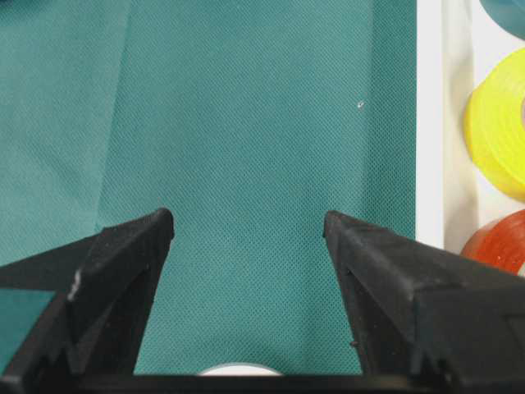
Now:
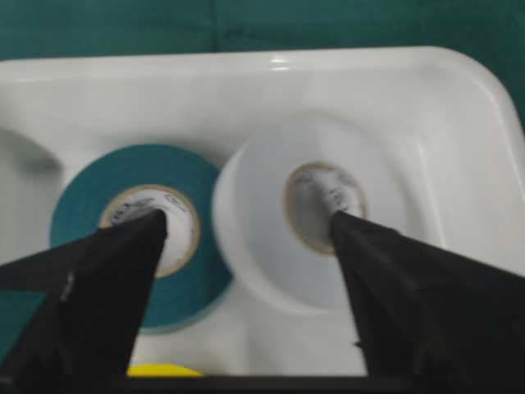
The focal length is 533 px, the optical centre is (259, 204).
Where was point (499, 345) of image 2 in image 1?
on the gripper
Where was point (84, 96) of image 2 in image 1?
out of view
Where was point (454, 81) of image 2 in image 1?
out of view
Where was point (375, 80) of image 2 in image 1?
out of view
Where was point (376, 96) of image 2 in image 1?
out of view
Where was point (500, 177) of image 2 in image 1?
out of view
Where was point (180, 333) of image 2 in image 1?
out of view
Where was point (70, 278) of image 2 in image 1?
on the gripper
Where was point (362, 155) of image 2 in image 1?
out of view
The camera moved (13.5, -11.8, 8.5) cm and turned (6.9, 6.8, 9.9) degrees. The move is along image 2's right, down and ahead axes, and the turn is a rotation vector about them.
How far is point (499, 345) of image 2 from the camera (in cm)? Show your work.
Match in image 1: it moves with the camera, so can't triangulate
Depth by eye ~ 7.9 cm
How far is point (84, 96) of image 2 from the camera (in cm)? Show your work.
Match in image 1: out of view, so can't triangulate
Depth by eye ~ 20.8 cm
